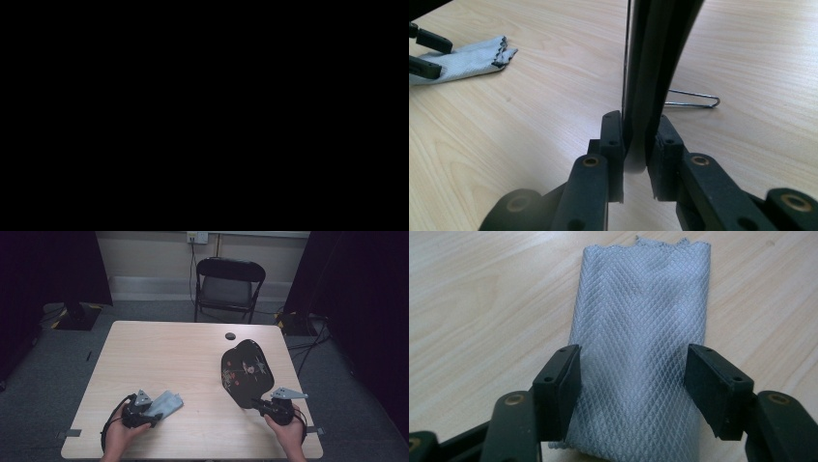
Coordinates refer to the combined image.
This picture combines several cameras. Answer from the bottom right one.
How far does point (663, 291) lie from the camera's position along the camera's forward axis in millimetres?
128

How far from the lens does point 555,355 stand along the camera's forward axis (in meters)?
0.084

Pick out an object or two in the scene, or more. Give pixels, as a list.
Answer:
- folded grey mesh cloth (640, 318)

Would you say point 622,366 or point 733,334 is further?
point 733,334

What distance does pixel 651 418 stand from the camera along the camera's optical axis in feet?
0.281

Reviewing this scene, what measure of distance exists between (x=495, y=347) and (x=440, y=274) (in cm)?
7.4

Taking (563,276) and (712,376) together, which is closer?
(712,376)

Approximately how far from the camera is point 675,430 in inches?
3.35

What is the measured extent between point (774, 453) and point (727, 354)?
0.081m

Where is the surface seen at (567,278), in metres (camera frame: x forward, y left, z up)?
(0.143, 0.031, 0.046)

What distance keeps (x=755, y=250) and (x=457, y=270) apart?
0.213 metres

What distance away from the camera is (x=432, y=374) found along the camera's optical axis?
11.8 centimetres

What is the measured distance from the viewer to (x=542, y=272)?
0.145 metres

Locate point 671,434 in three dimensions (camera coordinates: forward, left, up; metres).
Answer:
(0.084, -0.023, -0.036)

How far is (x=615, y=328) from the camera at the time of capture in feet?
0.339

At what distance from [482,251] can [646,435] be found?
0.166m

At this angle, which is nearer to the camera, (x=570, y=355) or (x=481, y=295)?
(x=570, y=355)

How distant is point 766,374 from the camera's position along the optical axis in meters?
0.118
